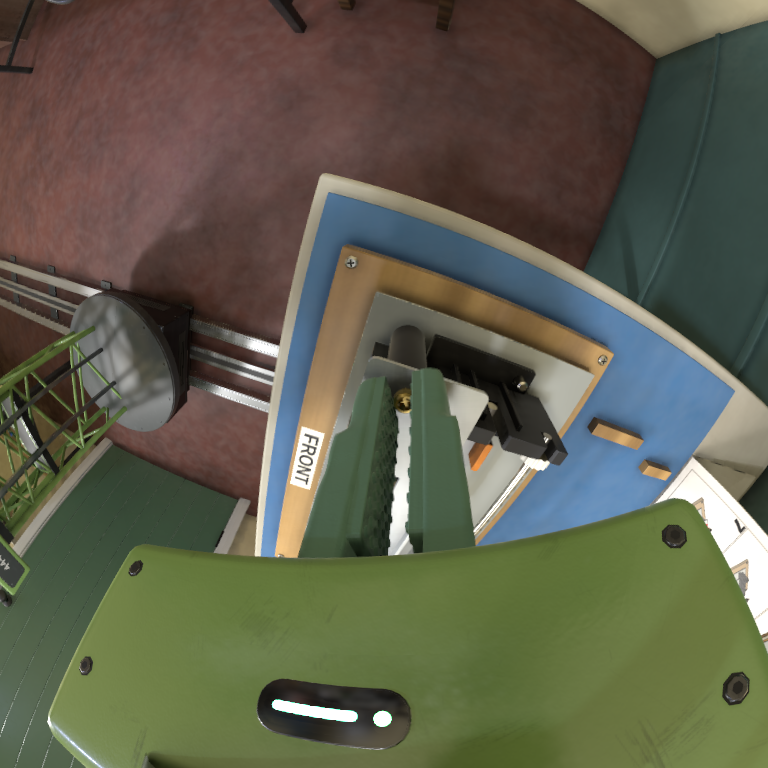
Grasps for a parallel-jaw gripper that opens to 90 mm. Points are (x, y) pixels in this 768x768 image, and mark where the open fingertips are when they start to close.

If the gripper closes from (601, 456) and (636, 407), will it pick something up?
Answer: Yes

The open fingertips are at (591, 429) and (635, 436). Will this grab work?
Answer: No

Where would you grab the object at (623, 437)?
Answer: [[603, 447], [627, 414]]

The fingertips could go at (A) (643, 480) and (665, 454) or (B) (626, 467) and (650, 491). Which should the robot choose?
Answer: A

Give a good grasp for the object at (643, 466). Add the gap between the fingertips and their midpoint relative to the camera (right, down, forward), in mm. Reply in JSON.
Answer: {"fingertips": [[642, 480], [664, 453]], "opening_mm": 33, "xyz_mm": [242, 75, 238]}

